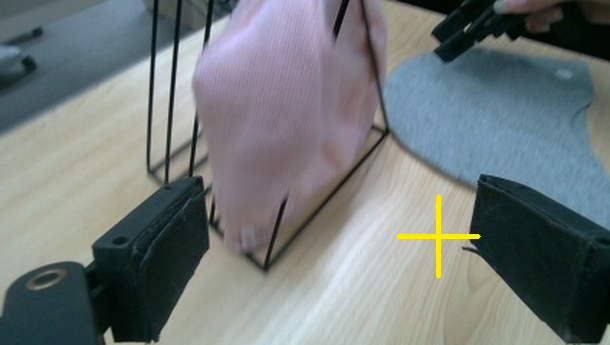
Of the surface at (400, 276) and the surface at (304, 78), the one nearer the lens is the surface at (304, 78).
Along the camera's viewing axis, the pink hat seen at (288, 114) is 0.16 m out.
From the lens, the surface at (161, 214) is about 0.07 m away.
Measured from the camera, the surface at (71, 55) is 1.50 m away.
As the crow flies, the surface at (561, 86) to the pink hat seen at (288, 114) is 0.39 m.
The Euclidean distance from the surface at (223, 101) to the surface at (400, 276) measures 0.18 m.
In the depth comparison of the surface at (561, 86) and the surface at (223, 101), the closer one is the surface at (223, 101).
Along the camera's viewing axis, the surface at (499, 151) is 0.31 m out.
